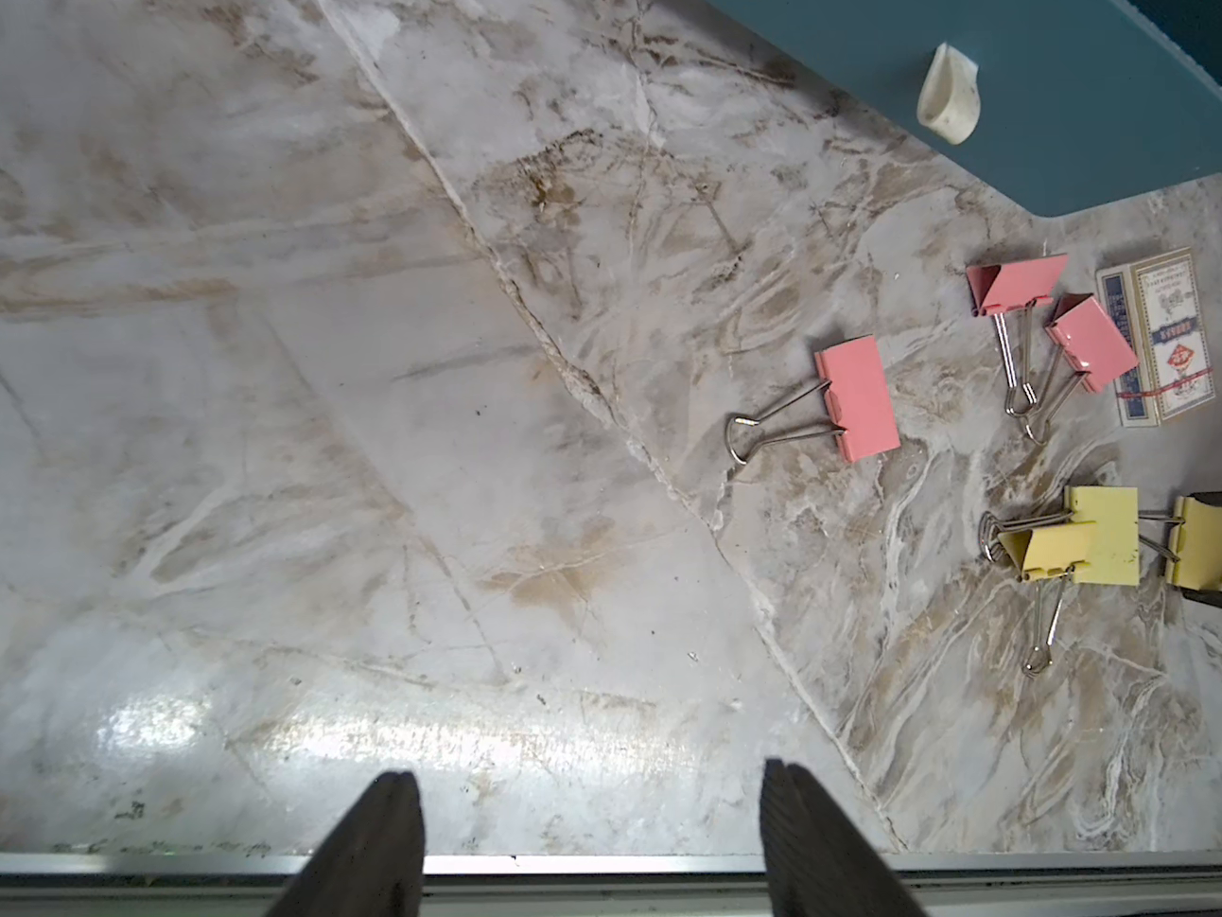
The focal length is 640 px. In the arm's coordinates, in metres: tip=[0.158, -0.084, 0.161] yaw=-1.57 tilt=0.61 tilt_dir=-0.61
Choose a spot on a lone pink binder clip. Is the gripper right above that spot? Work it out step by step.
Lone pink binder clip: at (857, 396)
Going straight down, the gripper lands at: (443, 593)
Offset right in the image ≈ 0.182 m
Offset up in the image ≈ 0.072 m
Image right, in the arm's axes = (cos(yaw), sin(yaw)) = (cos(-1.57), sin(-1.57)) = (0.001, -1.000)
Image up, in the arm's axes = (-sin(yaw), cos(yaw)) = (1.000, 0.001)
Move = offset right · image right + offset up · image up = 0.182 · (0.001, -1.000) + 0.072 · (1.000, 0.001) = (0.072, -0.182) m
New position = tip + move = (0.158, -0.084) + (0.072, -0.182) = (0.230, -0.266) m
Length of the move = √(0.072² + (-0.182)²) = 0.196 m
Lined up (within 0.02 m)? 0.196 ≥ 0.02, so no
